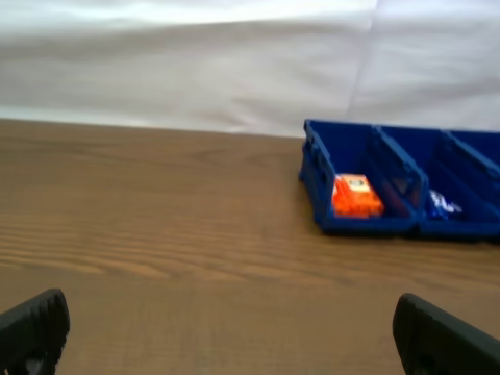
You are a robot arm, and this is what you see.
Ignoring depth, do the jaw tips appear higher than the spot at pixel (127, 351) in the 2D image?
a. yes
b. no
a.
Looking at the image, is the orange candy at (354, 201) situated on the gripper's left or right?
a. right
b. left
a.
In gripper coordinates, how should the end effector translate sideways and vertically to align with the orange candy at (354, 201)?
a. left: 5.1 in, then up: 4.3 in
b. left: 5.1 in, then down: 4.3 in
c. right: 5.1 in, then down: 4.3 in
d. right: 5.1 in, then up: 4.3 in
c.
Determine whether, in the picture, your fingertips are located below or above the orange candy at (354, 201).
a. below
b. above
a.
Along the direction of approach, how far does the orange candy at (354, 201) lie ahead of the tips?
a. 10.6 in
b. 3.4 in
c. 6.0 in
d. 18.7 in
a.
